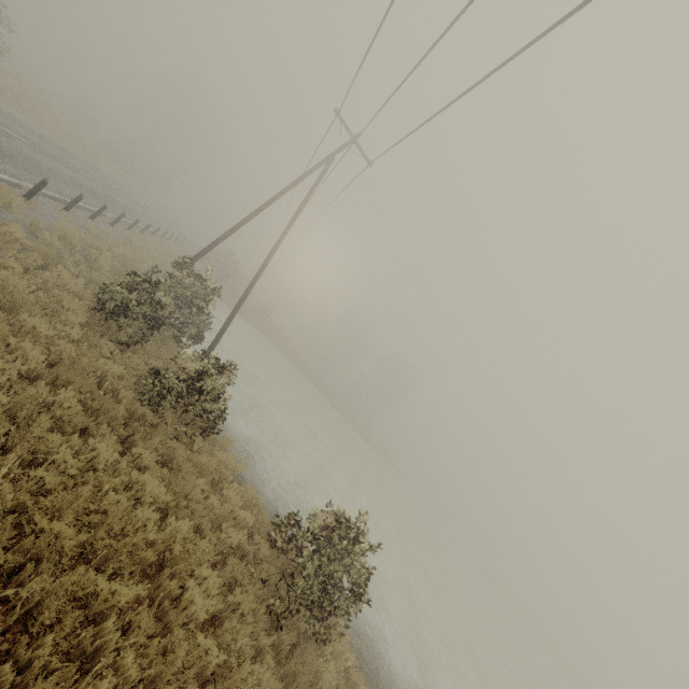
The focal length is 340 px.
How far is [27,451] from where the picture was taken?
5223 millimetres

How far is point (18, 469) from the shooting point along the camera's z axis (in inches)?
190

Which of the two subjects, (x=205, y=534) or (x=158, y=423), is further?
(x=158, y=423)

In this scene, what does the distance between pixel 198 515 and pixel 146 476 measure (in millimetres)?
1564

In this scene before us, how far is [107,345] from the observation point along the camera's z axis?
8664mm

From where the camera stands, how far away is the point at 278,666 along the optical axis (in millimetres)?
6336

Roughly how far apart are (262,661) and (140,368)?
23.9ft

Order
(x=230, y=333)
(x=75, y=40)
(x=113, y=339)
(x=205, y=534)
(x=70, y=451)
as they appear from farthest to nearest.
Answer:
(x=75, y=40), (x=230, y=333), (x=113, y=339), (x=205, y=534), (x=70, y=451)

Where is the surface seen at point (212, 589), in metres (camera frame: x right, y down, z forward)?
(-2.31, 4.30, 6.04)

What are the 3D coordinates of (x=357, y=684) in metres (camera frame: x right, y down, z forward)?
(0.28, 6.96, 7.06)

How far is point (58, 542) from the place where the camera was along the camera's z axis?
4270mm

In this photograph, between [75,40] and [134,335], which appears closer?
[134,335]

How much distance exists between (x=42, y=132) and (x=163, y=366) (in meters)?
22.0

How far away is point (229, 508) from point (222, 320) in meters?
22.0

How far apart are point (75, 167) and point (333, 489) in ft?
81.7

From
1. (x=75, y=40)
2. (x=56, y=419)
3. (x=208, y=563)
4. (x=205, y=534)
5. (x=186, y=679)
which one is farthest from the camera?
(x=75, y=40)

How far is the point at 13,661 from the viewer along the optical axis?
137 inches

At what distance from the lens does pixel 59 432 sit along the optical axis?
6051 mm

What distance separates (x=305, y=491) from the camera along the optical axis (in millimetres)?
14703

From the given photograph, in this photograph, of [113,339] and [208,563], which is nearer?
[208,563]
